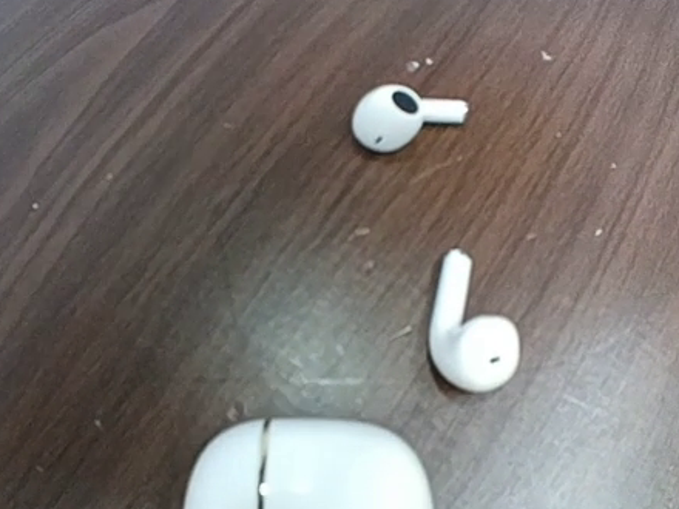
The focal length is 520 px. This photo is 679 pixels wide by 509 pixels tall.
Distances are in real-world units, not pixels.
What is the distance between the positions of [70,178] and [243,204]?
1.98 inches

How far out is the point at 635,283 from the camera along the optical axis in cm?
11.7

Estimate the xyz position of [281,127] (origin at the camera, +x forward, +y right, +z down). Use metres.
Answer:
(0.133, -0.015, -0.033)

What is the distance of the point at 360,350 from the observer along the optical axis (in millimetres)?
109

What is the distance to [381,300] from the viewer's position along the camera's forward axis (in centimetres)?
11.4

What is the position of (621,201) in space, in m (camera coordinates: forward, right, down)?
(0.126, 0.076, -0.016)

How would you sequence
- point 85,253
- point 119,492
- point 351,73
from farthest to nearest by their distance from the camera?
point 351,73 → point 85,253 → point 119,492

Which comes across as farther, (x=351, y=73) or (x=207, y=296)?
(x=351, y=73)

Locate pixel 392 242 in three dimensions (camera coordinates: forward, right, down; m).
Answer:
(0.120, 0.012, -0.003)

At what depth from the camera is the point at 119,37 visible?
15.0cm

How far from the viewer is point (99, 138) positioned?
0.435 ft

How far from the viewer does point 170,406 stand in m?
0.10

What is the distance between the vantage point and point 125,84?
0.14m

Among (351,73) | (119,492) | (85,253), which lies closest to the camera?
(119,492)

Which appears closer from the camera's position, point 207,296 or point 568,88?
point 207,296

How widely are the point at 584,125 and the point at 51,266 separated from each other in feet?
0.49

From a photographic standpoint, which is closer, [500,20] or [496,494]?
[496,494]

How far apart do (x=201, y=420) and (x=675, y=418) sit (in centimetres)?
11.1

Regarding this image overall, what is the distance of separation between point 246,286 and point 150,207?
0.03 m

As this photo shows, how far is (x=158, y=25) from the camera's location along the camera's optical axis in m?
0.15

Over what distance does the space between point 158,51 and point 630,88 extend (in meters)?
0.15

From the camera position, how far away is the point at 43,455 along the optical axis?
3.85 inches
